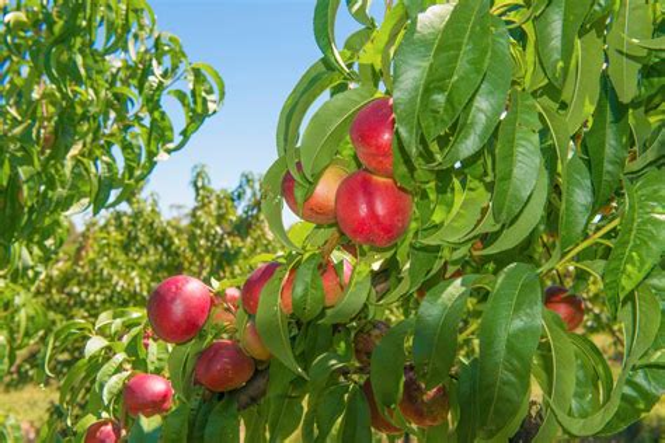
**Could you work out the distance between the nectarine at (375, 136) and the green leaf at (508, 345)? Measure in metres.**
0.206 metres or so.

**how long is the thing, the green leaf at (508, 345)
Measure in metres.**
Probably 0.138 metres.

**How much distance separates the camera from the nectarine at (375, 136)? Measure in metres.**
Looks like 0.973 metres.

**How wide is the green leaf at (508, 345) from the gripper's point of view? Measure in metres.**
About 0.044 metres.

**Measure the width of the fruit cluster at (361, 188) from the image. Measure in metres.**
My estimate is 0.116 metres.

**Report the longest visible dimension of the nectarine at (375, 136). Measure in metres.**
Around 0.062 metres, longest side.

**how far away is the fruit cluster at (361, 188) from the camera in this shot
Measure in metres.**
Depth: 1.045 metres.

